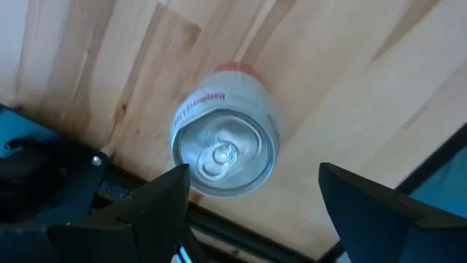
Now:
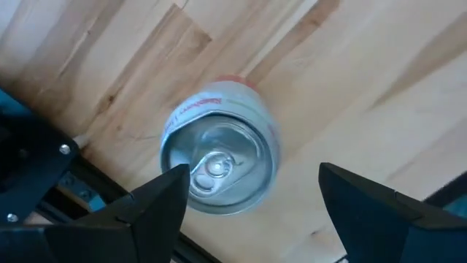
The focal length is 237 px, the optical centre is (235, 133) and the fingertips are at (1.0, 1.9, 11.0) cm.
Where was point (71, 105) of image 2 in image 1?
[91, 121]
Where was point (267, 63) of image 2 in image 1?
[259, 40]
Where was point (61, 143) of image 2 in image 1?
[92, 156]
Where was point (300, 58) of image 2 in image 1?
[291, 28]
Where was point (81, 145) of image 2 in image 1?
[109, 155]
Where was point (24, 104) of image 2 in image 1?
[52, 129]
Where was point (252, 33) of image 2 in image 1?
[238, 13]
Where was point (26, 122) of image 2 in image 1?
[57, 144]
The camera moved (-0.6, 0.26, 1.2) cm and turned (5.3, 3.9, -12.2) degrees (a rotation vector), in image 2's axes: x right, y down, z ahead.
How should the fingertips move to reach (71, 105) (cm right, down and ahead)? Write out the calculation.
Match in image 1: (91, 121)
Lens distortion: small
Without the rotation = (91, 121) rotated by (-5.3, -3.9, 12.2) degrees = (73, 110)
Parallax in y = 110 - 105 = 5 px, too small to triangulate
Depth ~ 22.6 cm
Right of the camera ~ -15.8 cm
Down from the camera ~ -2.7 cm
From the fingertips = (right, down, depth) - fingertips = (-15.8, -2.7, 22.6) - (1.0, 1.9, 11.0) = (-16.8, -4.6, 11.6) cm
Between the fingers? no
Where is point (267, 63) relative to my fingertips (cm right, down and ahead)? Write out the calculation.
Match in image 1: (259, 40)
Lens distortion: small
Without the rotation = (259, 40) rotated by (-5.3, -3.9, 12.2) degrees = (259, 70)
Parallax in x = 259 - 267 = -8 px, too small to triangulate
Depth ~ 21.8 cm
Right of the camera = (x - centre x) * depth / focal length = (267 - 235) * 21.8 / 237 = 2.9 cm
Down from the camera = (y - centre y) * depth / focal length = (63 - 133) * 21.8 / 237 = -6.4 cm
From the fingertips = (right, down, depth) - fingertips = (2.9, -6.4, 21.8) - (1.0, 1.9, 11.0) = (1.9, -8.3, 10.8) cm
Between the fingers? no
